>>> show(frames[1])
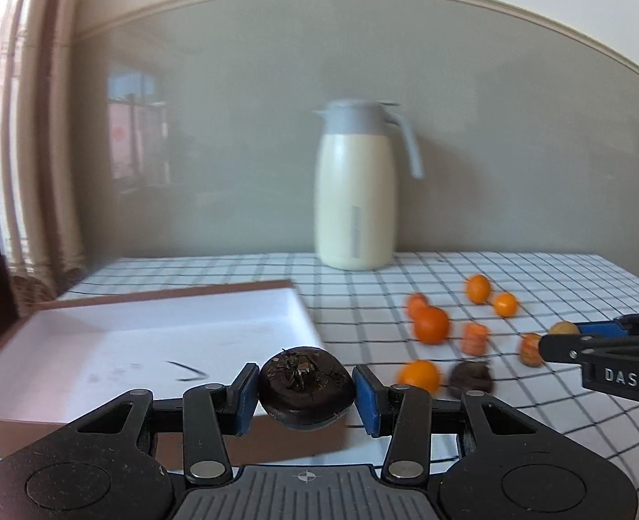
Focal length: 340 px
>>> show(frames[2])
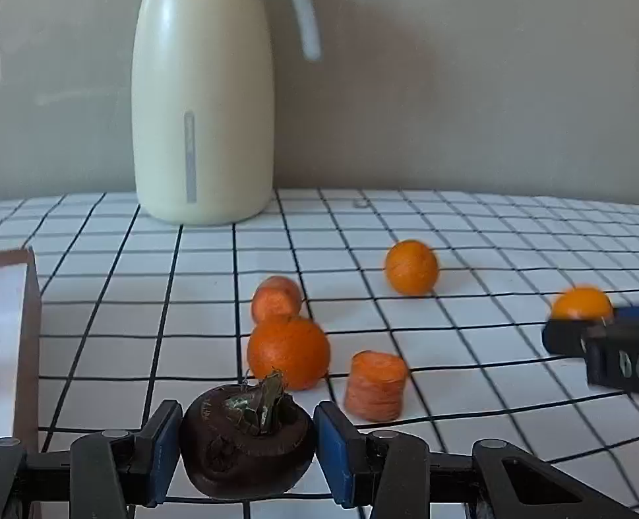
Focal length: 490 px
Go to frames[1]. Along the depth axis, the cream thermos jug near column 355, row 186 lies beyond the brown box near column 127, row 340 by 17.5 cm.
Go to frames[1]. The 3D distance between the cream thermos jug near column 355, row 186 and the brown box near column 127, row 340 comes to 38.2 cm.
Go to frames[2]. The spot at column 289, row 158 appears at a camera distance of 55.7 cm.
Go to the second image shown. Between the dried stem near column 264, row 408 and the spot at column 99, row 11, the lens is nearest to the dried stem near column 264, row 408.
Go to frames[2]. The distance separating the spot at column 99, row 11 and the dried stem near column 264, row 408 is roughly 50.1 cm.
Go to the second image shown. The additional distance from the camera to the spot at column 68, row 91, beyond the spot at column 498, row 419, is 23.7 cm.
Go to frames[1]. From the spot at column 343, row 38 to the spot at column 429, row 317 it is 54.0 cm.
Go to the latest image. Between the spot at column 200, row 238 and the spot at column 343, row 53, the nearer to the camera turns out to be the spot at column 200, row 238.
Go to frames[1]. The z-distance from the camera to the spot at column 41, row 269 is 52.6 cm.
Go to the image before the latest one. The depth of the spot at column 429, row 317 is 33.2 cm.
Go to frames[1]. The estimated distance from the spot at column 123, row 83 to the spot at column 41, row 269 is 42.7 cm.
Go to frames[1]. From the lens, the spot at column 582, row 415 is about 20.7 cm away.
